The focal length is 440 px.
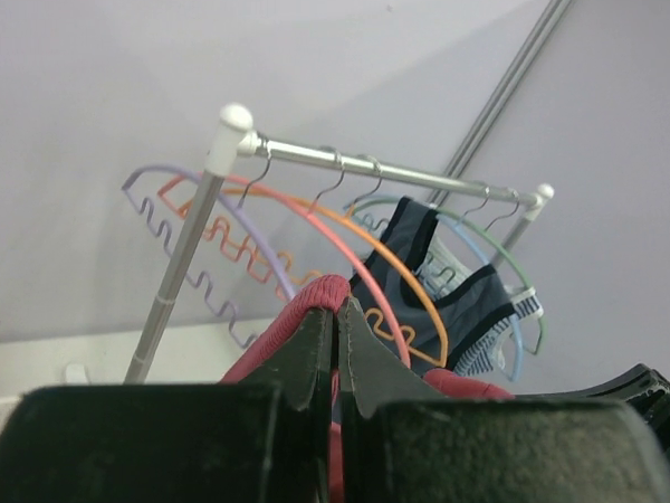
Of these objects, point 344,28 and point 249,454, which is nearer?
point 249,454

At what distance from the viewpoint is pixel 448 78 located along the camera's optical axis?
87.9 centimetres

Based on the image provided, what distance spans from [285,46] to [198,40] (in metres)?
0.133

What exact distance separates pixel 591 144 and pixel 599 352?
39.3 cm

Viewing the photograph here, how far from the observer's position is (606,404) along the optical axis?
34mm

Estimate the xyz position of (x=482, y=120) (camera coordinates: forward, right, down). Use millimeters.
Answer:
(991, 337, -299)

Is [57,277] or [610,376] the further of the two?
[610,376]

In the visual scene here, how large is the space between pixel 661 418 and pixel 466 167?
0.837 metres

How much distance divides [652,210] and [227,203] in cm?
73.0

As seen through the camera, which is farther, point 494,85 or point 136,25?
point 494,85

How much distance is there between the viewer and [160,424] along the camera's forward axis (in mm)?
32

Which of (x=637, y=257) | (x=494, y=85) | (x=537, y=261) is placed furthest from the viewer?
(x=494, y=85)

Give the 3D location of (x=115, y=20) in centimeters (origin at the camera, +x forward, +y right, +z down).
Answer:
(52.5, -26.8, -28.1)

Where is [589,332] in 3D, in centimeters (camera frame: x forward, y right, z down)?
(82.1, 48.1, 15.4)

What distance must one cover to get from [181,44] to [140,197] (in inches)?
9.73

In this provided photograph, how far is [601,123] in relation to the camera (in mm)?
818

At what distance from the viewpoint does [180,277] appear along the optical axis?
0.457 meters

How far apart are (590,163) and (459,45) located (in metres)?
0.339

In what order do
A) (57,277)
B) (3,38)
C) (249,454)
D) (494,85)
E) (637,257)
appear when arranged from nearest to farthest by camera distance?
(249,454), (3,38), (57,277), (637,257), (494,85)

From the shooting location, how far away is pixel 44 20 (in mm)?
491

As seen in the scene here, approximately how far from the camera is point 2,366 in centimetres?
69.1

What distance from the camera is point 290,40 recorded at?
2.152ft

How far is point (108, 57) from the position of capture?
1.792 ft
